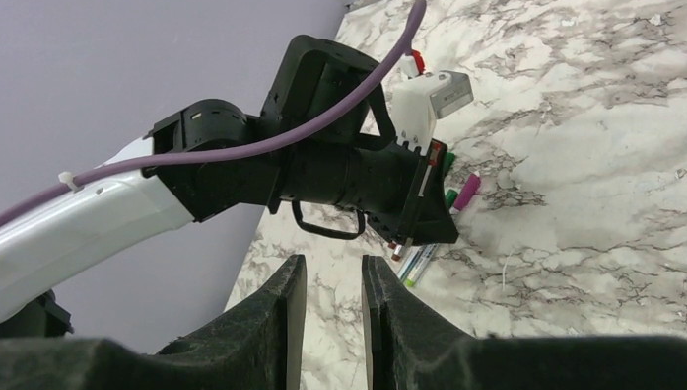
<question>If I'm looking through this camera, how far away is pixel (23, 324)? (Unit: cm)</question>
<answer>Approximately 34.8 centimetres.</answer>
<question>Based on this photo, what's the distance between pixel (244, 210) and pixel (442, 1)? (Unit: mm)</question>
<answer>approx 509 millimetres</answer>
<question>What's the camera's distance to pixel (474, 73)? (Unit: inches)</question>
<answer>Close to 20.5 inches.</answer>
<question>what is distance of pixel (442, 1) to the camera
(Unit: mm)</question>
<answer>I'd say 629 millimetres.</answer>
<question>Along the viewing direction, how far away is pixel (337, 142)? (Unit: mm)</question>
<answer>Roughly 328 millimetres.</answer>
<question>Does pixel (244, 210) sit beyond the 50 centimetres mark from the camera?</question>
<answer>yes</answer>
